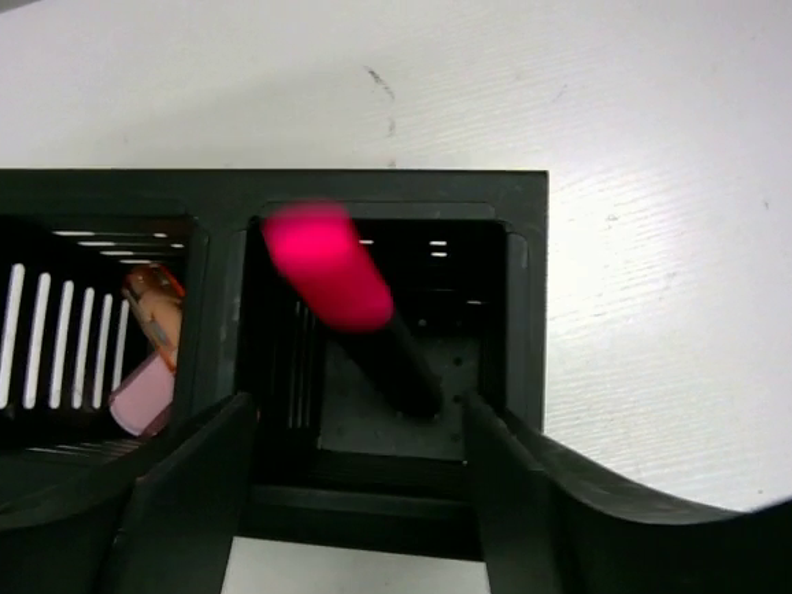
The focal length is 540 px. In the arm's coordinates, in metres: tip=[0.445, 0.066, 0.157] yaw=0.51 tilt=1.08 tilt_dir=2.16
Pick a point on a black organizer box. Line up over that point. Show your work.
Black organizer box: pixel (433, 240)
Spot straight below the gripper: (401, 421)
Error right in the image ≈ 0.022 m
Error up in the image ≈ 0.052 m
Image right, in the arm's axes = (cos(yaw), sin(yaw)) = (cos(0.51), sin(0.51)) = (0.873, 0.488)
Image up, in the arm's axes = (-sin(yaw), cos(yaw)) = (-0.488, 0.873)
Move = error right × image right + error up × image up = 0.022 × (0.873, 0.488) + 0.052 × (-0.488, 0.873) = (-0.006, 0.056) m
Goal = tip + move = (0.445, 0.066) + (-0.006, 0.056) = (0.439, 0.122) m
Distance to move = √((-0.006)² + 0.056²) = 0.056 m
Lined up before moving (within 0.02 m)? 0.056 ≥ 0.02, so no
